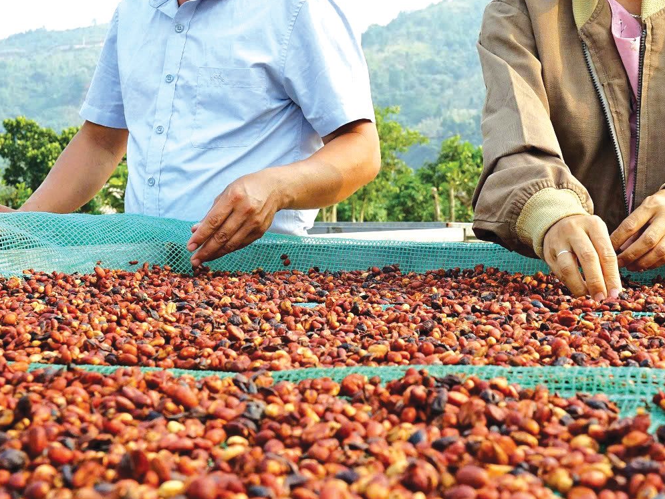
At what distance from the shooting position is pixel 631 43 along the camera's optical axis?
2852mm

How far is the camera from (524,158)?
267cm

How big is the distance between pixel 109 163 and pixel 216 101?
0.82 metres

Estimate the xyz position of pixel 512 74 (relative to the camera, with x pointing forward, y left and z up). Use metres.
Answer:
(2.81, -0.49, 0.47)

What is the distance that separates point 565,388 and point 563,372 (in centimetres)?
3

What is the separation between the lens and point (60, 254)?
312cm

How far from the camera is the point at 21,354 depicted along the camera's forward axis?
6.24 feet

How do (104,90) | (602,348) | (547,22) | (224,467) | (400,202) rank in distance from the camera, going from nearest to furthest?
(224,467), (602,348), (547,22), (104,90), (400,202)

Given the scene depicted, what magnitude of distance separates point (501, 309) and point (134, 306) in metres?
0.84

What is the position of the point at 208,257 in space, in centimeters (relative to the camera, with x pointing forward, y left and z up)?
(301, 36, -2)

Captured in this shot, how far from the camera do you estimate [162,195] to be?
3552 mm

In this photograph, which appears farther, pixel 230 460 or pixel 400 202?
pixel 400 202

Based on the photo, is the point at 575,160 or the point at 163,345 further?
the point at 575,160

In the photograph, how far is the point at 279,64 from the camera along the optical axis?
3.30 m

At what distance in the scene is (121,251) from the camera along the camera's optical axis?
3194 mm

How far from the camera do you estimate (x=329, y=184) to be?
3.11 m

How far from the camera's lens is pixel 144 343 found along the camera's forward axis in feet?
6.51

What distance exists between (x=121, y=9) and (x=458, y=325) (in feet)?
6.73

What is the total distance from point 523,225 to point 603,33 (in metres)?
0.69

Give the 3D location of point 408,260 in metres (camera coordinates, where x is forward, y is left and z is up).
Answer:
(3.27, -0.24, -0.03)

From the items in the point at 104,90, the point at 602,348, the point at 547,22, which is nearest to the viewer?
the point at 602,348

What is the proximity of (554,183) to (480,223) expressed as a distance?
255 mm

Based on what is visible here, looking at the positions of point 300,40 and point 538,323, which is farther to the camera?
point 300,40
